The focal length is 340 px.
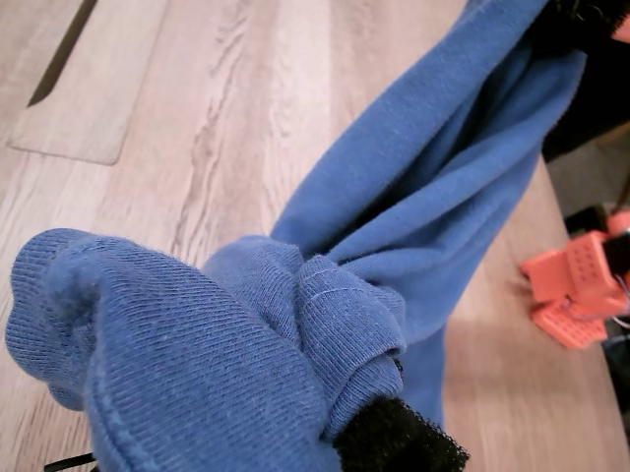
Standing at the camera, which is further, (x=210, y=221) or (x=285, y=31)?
(x=285, y=31)

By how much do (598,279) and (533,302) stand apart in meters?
0.100

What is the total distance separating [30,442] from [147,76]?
33.6 cm

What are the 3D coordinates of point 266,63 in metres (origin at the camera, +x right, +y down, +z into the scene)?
(-0.059, -0.210, 0.422)

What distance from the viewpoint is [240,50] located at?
1.374ft

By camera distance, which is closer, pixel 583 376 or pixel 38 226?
pixel 38 226

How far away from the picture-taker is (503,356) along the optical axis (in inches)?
13.96

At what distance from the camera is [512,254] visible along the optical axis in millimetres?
419

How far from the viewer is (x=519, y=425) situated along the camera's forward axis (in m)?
0.328

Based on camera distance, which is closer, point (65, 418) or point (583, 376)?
point (65, 418)

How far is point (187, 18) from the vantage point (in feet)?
1.371

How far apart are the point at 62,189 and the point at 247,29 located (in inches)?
11.68

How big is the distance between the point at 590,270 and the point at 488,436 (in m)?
0.178

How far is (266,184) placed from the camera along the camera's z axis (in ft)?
1.145

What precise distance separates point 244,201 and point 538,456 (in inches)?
14.63

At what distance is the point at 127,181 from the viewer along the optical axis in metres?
0.309

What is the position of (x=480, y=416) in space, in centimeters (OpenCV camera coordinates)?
(15.7, 17.3, 32.1)

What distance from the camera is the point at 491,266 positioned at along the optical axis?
1.313ft

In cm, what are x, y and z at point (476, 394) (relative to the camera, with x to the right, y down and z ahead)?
(15.7, 15.6, 33.0)

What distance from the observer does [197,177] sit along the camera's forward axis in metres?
0.331

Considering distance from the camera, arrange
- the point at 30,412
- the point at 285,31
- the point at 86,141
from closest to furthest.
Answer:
the point at 30,412 < the point at 86,141 < the point at 285,31

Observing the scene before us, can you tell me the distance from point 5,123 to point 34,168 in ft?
0.182

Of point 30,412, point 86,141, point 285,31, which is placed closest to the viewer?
point 30,412
